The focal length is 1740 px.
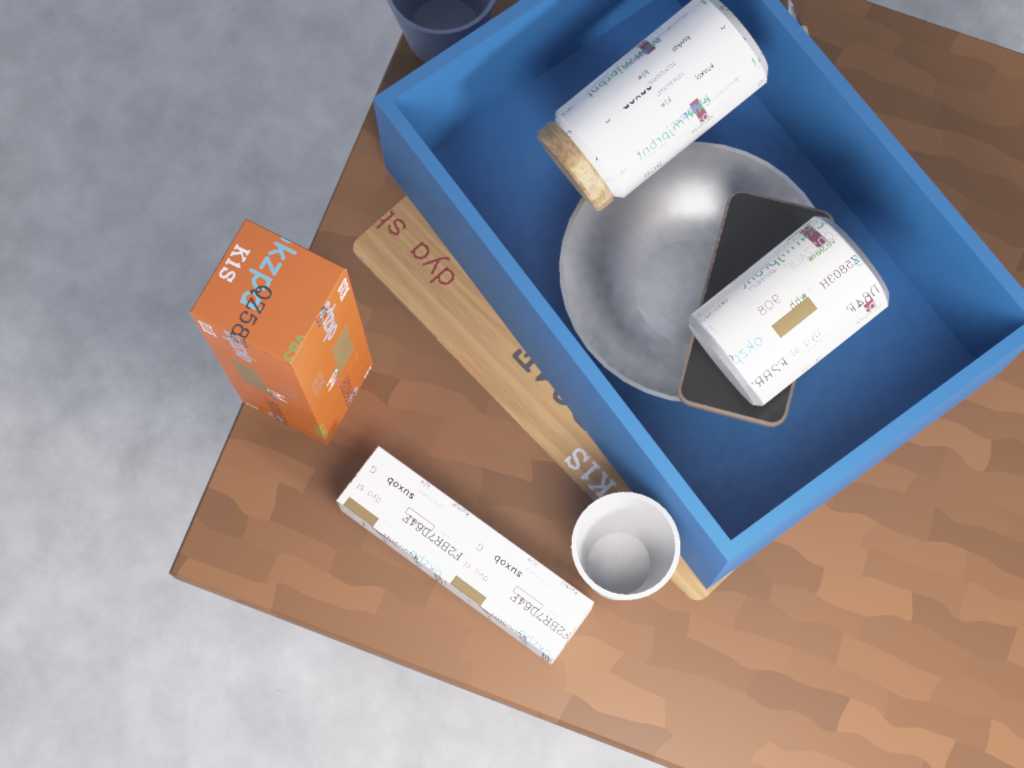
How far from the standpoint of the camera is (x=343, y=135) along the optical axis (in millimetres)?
1936

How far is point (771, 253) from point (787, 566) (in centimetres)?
22.3

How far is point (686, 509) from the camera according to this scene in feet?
3.527

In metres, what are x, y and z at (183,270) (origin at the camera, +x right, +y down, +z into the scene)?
(-0.358, -0.124, 1.894)

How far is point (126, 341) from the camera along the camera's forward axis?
1.873 metres

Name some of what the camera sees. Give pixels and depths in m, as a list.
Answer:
- box (285, 330): 1.007 m
- cup (625, 546): 1.181 m

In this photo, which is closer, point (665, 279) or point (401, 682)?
point (665, 279)

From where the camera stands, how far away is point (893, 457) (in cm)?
120.3

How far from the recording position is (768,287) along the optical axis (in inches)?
42.63

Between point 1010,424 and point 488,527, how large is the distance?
37.4cm

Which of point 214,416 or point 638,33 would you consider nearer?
point 638,33

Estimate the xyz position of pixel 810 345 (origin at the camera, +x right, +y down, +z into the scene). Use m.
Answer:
(0.187, -0.024, 1.085)

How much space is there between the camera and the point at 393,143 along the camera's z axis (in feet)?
3.856

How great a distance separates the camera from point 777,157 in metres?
1.257

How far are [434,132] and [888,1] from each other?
926 mm

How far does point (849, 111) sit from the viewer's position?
1.148 metres

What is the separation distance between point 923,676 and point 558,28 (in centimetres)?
51.0

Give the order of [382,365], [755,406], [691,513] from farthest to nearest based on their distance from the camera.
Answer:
[382,365], [755,406], [691,513]
